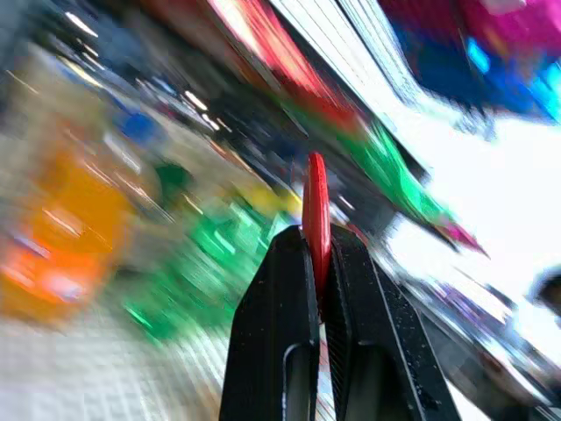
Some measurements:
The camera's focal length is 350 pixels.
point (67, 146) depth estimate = 20 centimetres.
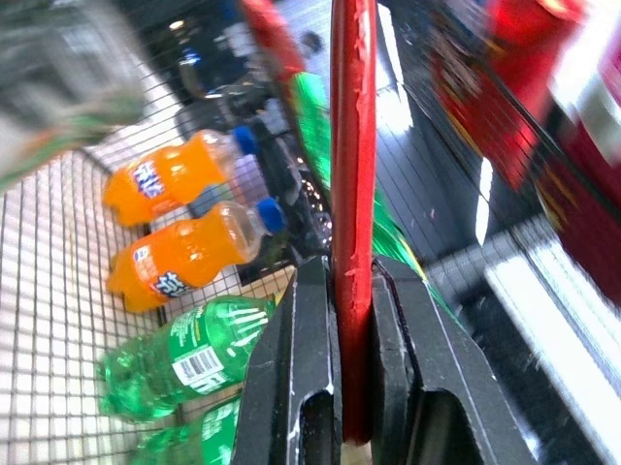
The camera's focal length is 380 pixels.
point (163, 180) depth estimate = 37 centimetres.
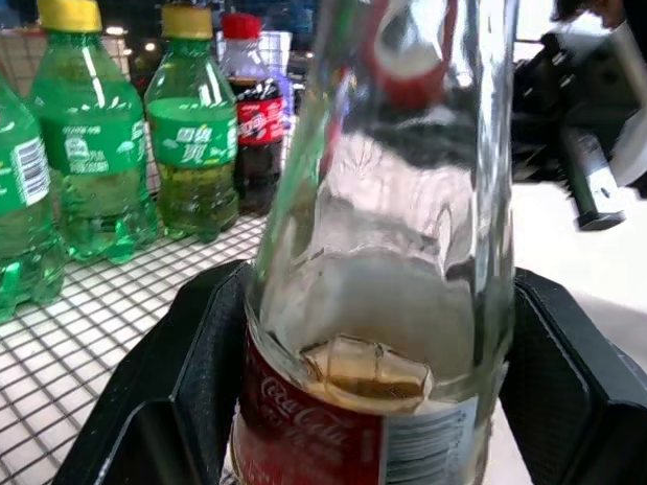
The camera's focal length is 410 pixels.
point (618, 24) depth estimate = 15 centimetres.
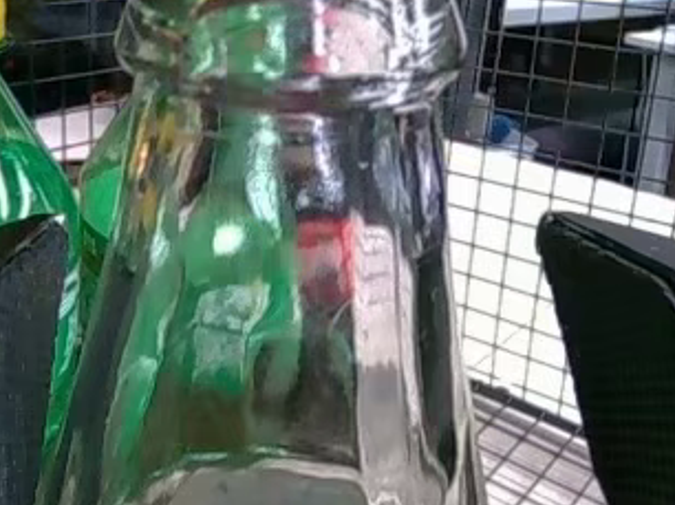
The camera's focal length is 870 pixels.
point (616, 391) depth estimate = 9 centimetres.
